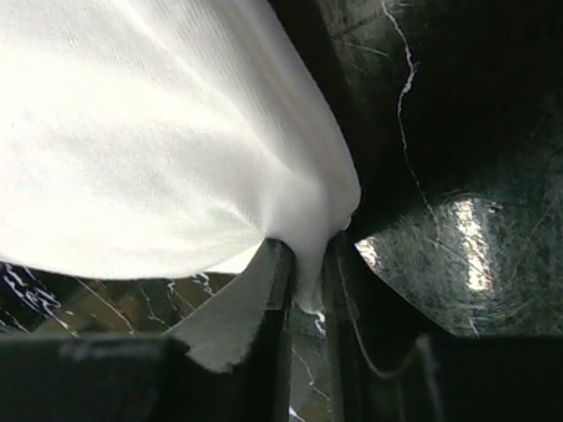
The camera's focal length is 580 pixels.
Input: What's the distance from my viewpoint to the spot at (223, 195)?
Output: 0.140 m.
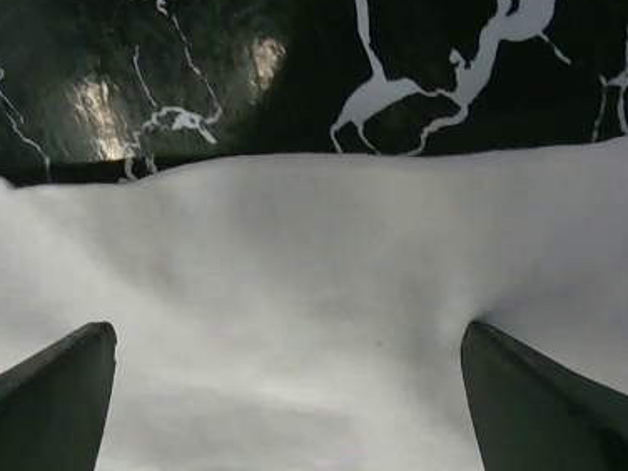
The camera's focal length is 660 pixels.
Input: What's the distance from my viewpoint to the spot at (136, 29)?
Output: 0.137 m.
